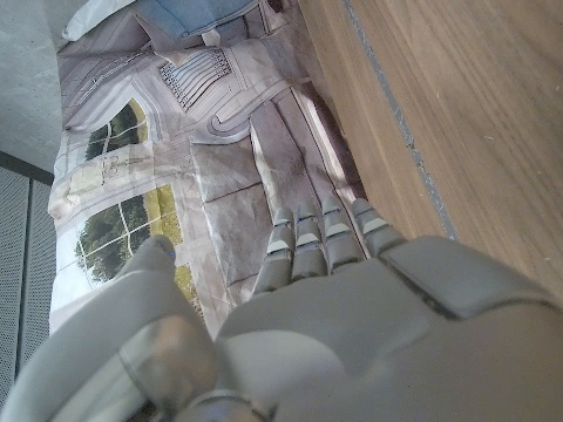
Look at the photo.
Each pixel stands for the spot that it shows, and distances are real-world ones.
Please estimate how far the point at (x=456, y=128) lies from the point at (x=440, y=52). Approximately 0.059 m.
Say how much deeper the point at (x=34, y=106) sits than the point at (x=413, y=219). Approximately 0.731 m.
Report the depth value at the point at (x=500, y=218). Approximately 0.202 m.
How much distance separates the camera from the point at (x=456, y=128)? Approximately 0.226 m.
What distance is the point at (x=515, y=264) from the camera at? Approximately 0.198 m.
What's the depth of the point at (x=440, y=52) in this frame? Approximately 0.221 m.
